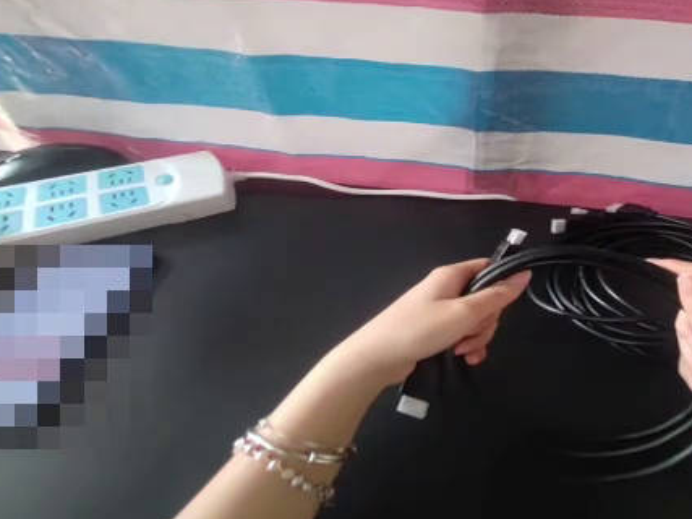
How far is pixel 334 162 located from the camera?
503 mm

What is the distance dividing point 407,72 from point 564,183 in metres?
0.205

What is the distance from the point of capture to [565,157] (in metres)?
0.409

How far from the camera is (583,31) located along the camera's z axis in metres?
0.288

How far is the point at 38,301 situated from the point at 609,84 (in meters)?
0.450

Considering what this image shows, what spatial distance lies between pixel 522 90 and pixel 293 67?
18.0 cm

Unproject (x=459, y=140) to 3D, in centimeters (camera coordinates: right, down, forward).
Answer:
(9.2, -13.1, 41.6)

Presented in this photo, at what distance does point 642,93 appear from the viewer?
32.0 cm

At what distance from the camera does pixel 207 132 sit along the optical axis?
1.664ft

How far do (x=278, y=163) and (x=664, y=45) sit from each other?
0.378 meters

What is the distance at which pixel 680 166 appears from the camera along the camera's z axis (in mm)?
372

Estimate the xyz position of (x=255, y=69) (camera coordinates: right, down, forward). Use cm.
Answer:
(-7.3, -19.6, 40.9)

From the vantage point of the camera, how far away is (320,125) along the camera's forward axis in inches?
17.77

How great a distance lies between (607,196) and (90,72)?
1.537 ft

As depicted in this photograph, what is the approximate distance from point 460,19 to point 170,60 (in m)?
0.239

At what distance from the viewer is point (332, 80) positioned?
1.303 feet

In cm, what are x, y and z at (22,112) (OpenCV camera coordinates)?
(-29.4, -19.0, 56.7)

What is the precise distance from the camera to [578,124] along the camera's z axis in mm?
369
